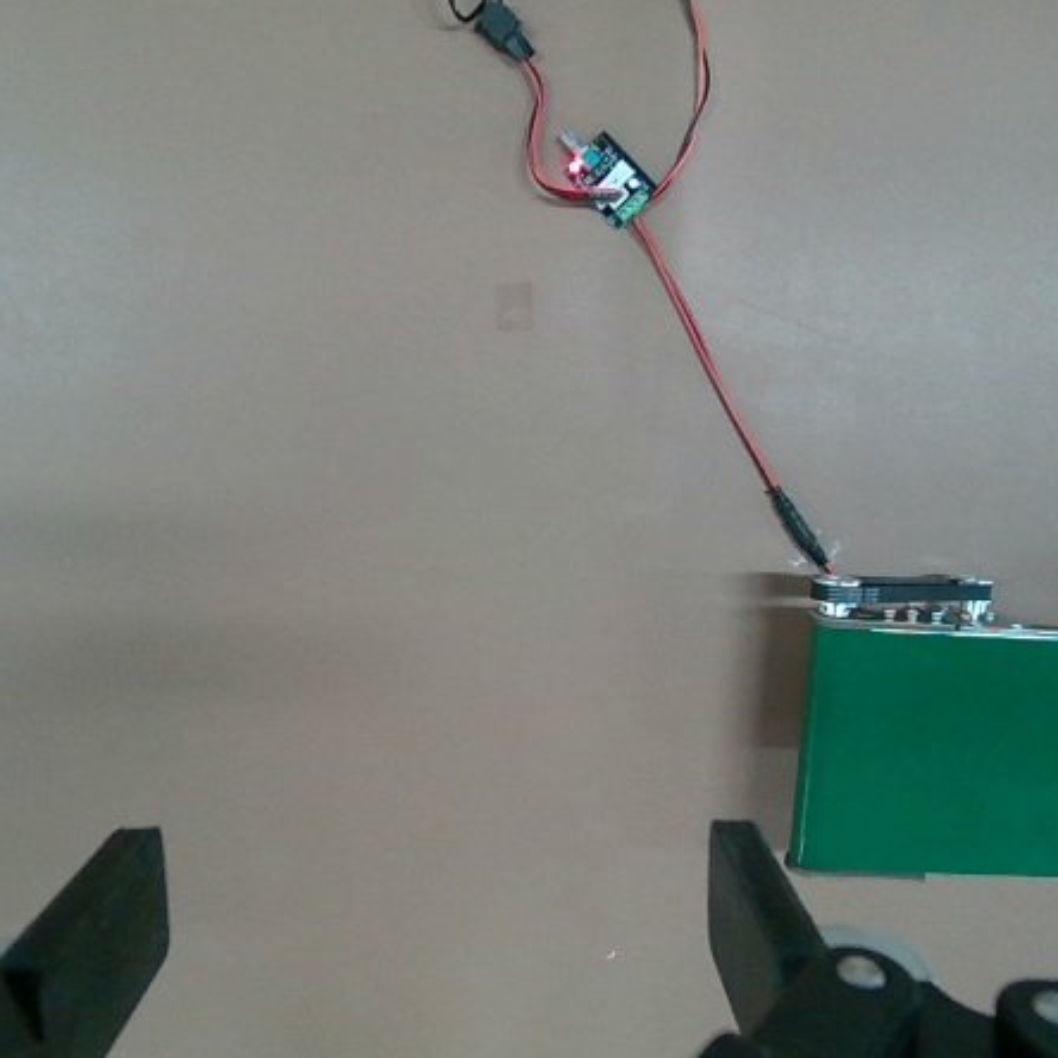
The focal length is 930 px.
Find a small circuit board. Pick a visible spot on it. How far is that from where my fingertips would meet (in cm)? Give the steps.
Where the fingertips would meet: pixel (442, 845), depth ~ 16.4 cm
Small circuit board: pixel (596, 163), depth ~ 55.8 cm
Forward = object depth - fingertip depth = 55.8 - 16.4 = 39.4 cm
Right of the fingertips ~ 6.8 cm
Down from the fingertips ~ -26.4 cm
Distance = sqrt(forward**2 + right**2 + down**2) = sqrt(39.4**2 + 6.8**2 + (-26.4)**2) = 47.9 cm
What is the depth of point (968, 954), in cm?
63.5
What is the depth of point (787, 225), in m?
0.574
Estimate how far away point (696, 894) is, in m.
0.623
